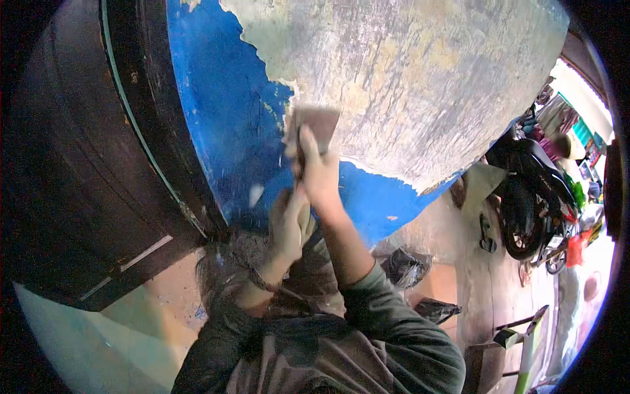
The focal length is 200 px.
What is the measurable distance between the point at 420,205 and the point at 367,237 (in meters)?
0.250

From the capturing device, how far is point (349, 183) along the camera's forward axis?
17.64 inches

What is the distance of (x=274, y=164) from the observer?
40.1cm

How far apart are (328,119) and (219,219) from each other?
44.4 cm

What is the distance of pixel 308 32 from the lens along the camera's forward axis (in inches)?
7.85

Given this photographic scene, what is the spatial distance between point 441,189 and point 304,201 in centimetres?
33.7

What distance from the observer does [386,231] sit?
63.1 centimetres

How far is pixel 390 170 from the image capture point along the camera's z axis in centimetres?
39.4

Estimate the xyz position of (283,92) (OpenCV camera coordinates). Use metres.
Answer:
(-0.041, -0.150, 0.283)

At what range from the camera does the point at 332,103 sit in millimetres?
289

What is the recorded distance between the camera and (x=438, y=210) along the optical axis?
1033mm

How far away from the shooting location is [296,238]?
297mm

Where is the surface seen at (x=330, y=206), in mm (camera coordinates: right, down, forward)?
(28, 22, 286)

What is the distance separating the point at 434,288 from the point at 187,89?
1.207m

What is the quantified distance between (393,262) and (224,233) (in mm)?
656

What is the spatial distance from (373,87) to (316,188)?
170mm

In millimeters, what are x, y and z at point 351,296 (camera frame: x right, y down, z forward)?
(74, 192, 327)

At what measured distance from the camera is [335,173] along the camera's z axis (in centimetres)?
29.5
